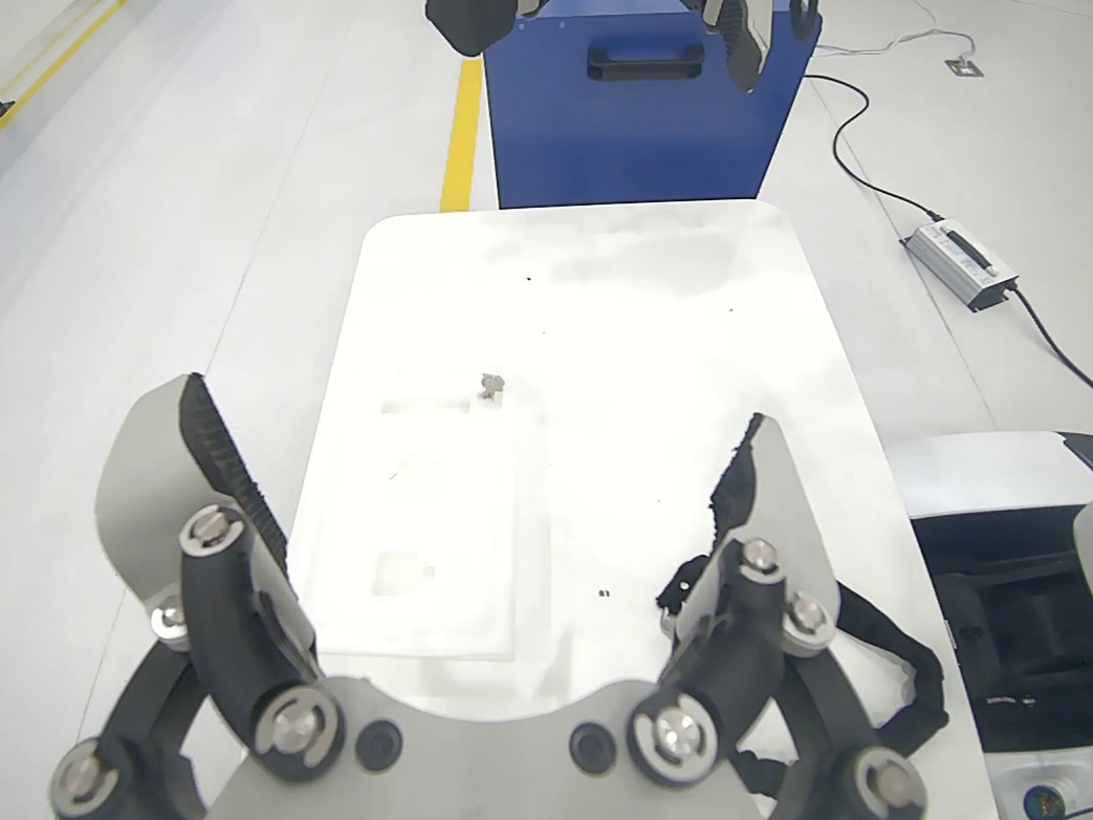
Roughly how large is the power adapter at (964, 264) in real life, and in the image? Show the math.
Physical span ≈ 28.4 cm
Edges: (923, 226), (1003, 300)
Span in the image = sqrt((1003 - 923)^2 + (300 - 226)^2) = 109 px
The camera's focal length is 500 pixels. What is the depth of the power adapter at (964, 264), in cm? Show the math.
Distance from the camera = focal length * physical span / span in the image = 500 * 28.4 / 109 = 130.3 cm
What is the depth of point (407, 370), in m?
0.568
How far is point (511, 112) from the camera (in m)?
0.691
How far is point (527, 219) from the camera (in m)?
0.716
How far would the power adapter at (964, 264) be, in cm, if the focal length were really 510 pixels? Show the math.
Distance from the camera = focal length * physical span / span in the image = 510 * 28.4 / 109 = 132.9 cm
